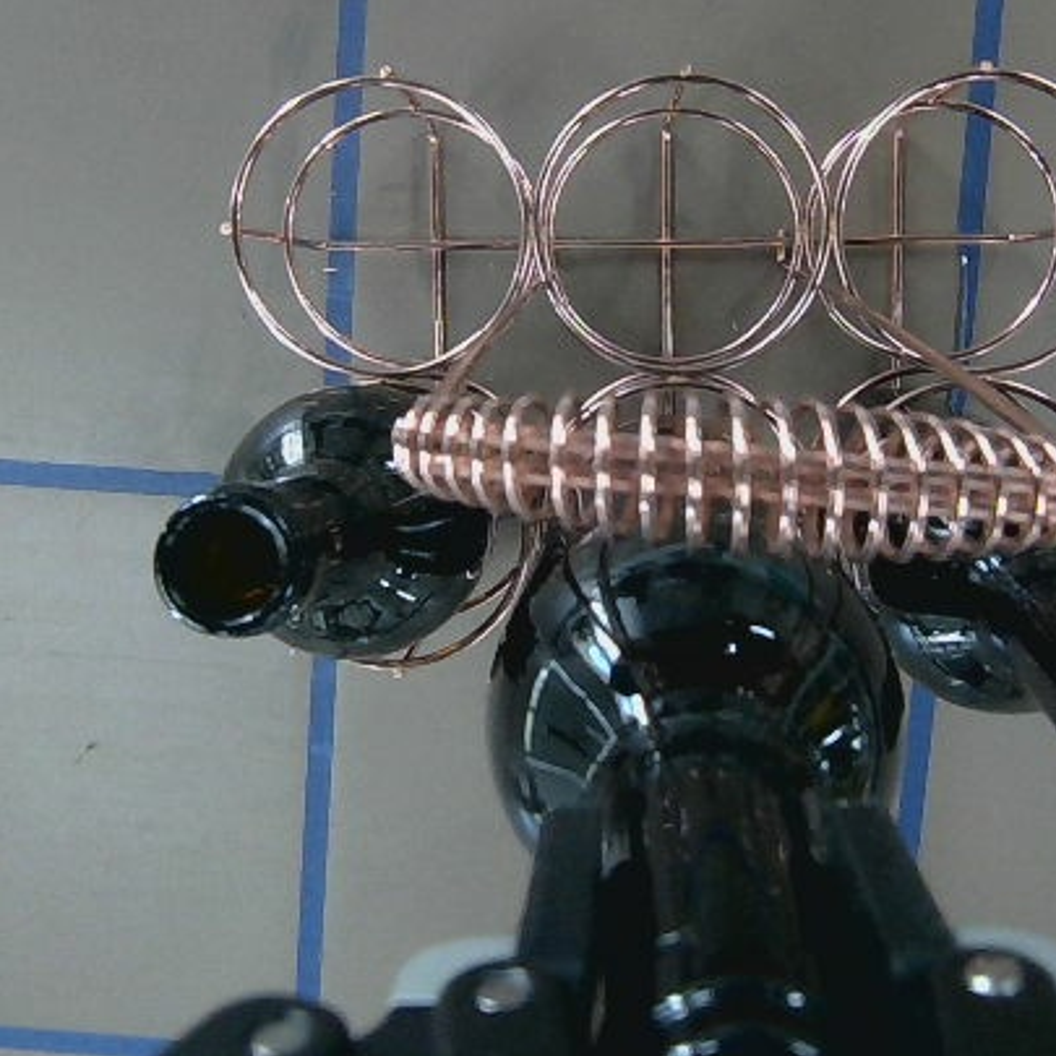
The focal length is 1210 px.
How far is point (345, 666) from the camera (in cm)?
48.2
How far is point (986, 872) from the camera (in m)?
0.487
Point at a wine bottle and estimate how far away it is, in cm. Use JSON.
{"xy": [314, 548], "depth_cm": 22.6}
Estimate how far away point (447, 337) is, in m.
0.466
